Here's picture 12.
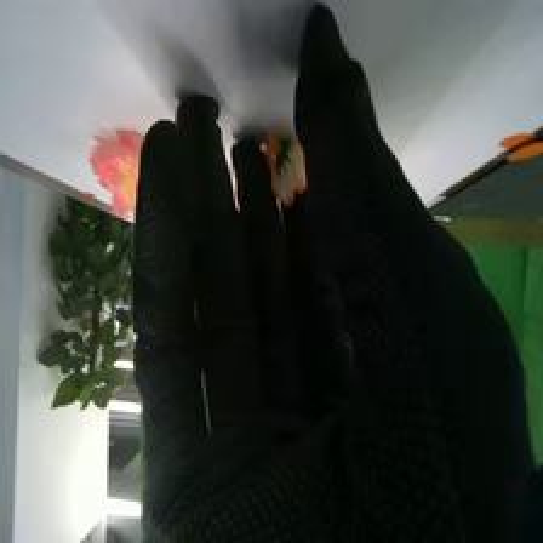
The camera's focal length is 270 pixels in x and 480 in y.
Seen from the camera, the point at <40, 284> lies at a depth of 2.3m.
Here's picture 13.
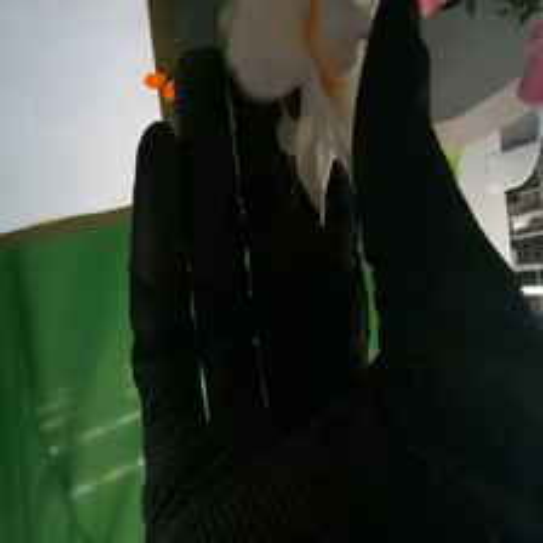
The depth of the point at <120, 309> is 1.1m.
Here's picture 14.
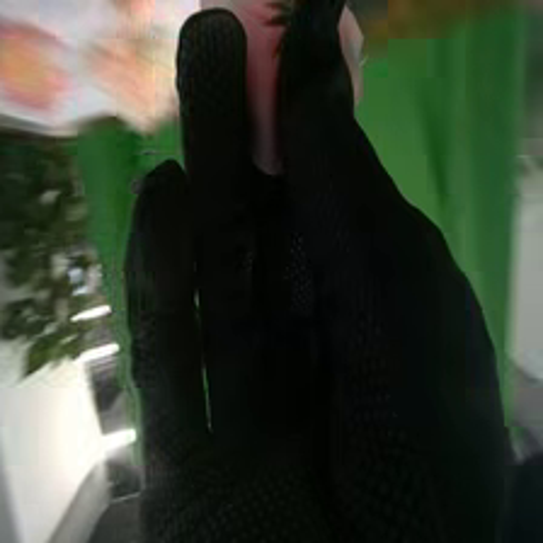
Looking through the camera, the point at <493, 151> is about 1.2m away.
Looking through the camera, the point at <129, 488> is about 3.4m away.
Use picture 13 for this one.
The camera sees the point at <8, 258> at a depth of 0.9m.
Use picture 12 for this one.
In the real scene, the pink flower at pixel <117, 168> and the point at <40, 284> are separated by 2.8m, point to point.
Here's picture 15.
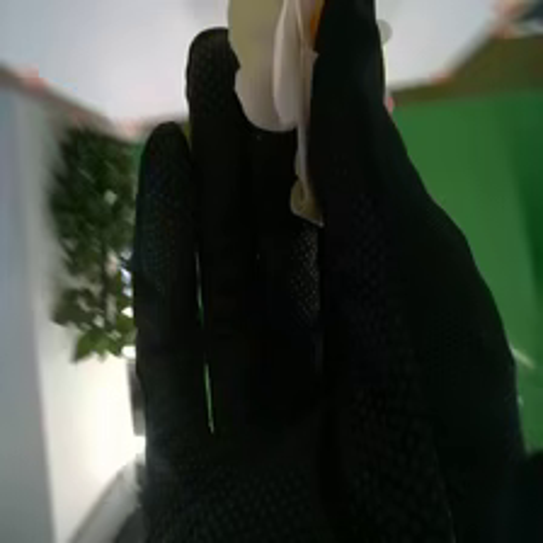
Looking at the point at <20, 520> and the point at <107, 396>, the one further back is the point at <107, 396>.
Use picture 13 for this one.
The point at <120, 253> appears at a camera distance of 1.1m.
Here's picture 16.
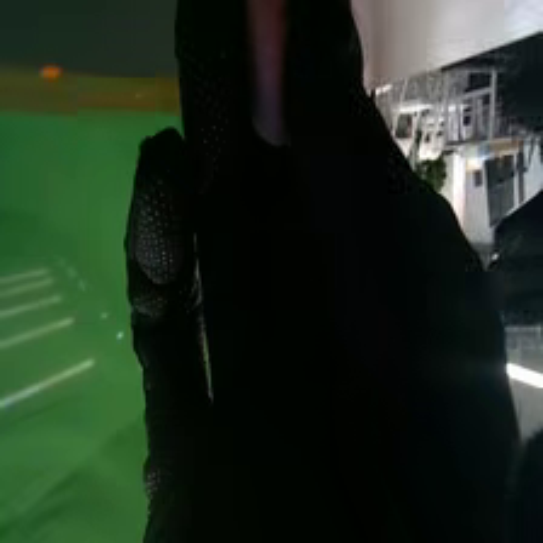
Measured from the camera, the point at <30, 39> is 0.2m away.
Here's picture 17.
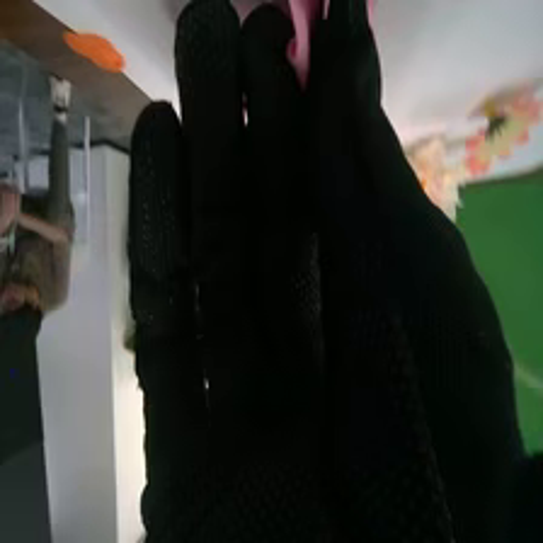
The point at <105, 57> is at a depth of 0.1m.
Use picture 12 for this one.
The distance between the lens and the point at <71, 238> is 2.4m.
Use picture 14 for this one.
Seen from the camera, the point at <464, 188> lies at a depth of 1.2m.
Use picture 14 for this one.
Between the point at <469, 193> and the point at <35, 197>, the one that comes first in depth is the point at <469, 193>.
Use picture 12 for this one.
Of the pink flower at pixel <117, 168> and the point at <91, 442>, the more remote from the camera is the point at <91, 442>.
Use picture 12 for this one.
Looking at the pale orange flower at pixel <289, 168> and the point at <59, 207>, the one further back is the point at <59, 207>.
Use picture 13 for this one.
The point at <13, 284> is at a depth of 0.9m.
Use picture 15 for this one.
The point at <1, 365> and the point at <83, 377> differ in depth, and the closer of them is the point at <1, 365>.
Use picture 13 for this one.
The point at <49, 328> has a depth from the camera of 1.0m.
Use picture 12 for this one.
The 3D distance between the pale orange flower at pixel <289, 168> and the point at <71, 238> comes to 2.9m.
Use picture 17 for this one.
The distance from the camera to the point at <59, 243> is 2.0m.
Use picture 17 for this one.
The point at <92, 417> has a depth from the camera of 2.5m.
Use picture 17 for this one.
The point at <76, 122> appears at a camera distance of 2.3m.
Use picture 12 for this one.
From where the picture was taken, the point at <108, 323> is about 2.6m away.
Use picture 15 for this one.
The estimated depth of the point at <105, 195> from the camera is 2.4m.
